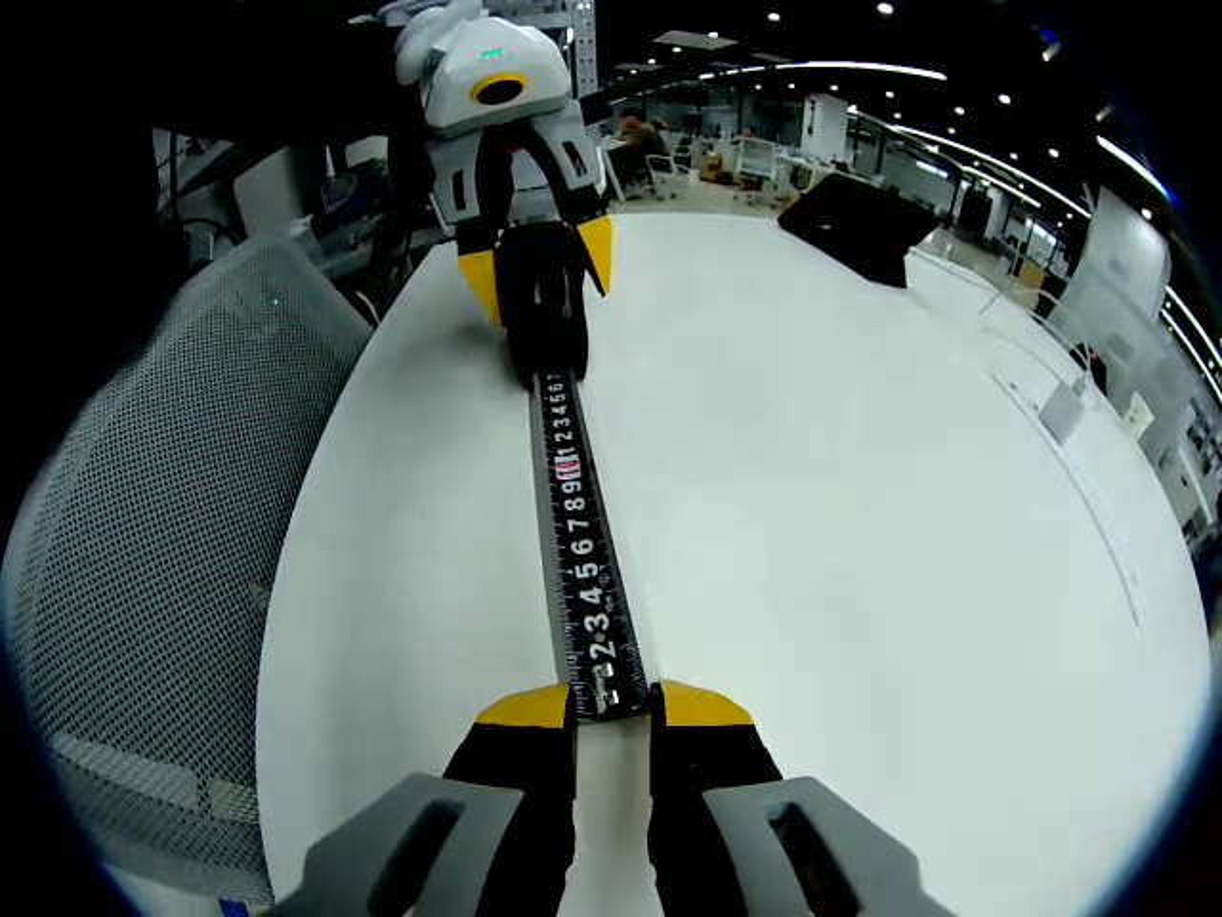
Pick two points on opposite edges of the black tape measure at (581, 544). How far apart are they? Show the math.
Actual span ≈ 2.3 cm
Edge pixels: (552, 552), (610, 538)
Span in pixels = √((610 − 552)² + (552 − 538)²) = 60 px
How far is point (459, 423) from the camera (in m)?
0.221
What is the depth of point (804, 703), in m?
0.118
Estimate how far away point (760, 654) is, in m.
0.131
